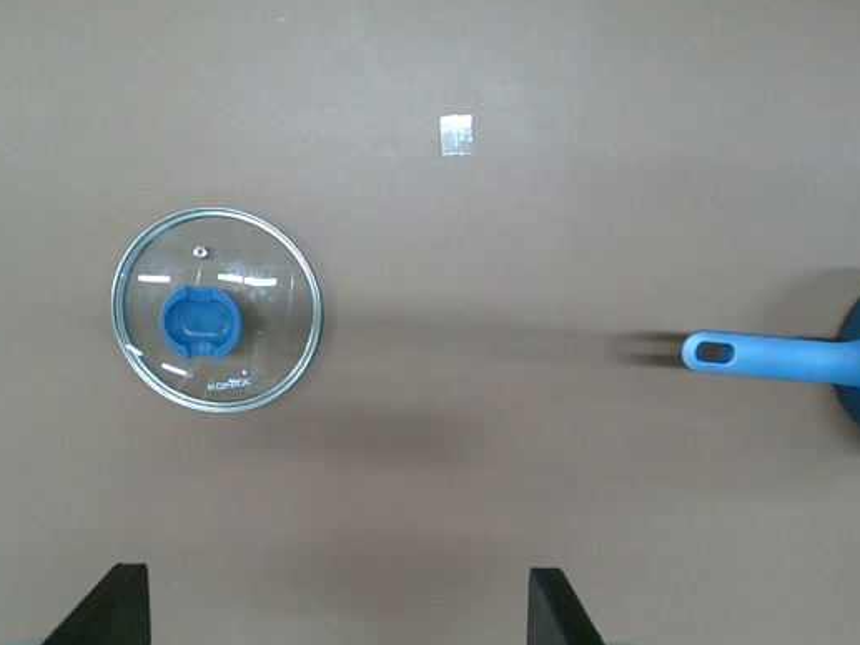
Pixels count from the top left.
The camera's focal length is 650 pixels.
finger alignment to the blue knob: Left 130 mm / up 48 mm
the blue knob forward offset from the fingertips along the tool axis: 330 mm
